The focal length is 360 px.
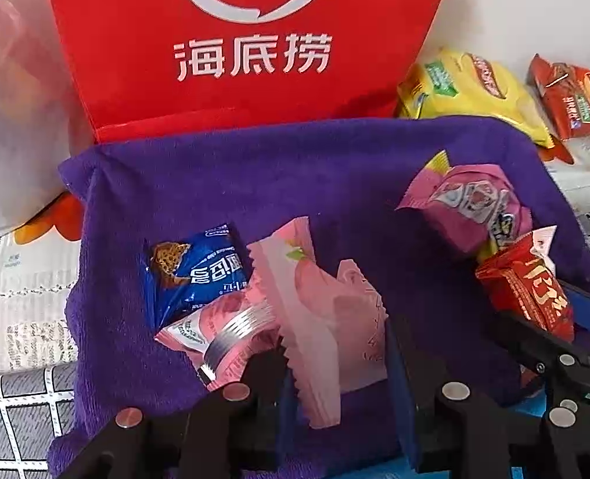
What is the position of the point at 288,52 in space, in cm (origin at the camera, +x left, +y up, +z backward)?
(0.7, 11.3, -19.7)

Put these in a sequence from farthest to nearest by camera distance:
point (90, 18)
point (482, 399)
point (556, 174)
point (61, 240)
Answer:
1. point (556, 174)
2. point (61, 240)
3. point (90, 18)
4. point (482, 399)

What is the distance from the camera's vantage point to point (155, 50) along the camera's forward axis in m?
0.175

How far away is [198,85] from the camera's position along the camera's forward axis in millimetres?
206

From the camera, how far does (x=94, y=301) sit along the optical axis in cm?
16.9

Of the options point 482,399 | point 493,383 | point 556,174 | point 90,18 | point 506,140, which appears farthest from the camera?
point 556,174

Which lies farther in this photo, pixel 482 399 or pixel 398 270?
pixel 398 270

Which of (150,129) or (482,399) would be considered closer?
(482,399)

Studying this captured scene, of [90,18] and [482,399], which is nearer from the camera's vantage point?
[482,399]

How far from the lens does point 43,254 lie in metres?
0.213

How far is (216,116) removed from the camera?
0.746ft

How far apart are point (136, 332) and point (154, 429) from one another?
0.391 feet

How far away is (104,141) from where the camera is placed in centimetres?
21.8

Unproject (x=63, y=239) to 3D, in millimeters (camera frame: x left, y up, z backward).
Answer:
(170, -1, -221)

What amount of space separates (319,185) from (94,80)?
0.561 feet

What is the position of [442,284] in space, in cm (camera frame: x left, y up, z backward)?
(-9.6, -3.0, -21.9)

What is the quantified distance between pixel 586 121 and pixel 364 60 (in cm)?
35.2

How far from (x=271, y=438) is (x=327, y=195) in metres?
0.197

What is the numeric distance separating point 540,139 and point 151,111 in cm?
36.5

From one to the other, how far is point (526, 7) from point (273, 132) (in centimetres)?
35.4

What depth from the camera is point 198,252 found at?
20.4cm

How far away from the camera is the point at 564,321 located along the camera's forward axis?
0.463ft

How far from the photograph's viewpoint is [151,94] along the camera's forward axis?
0.660 ft
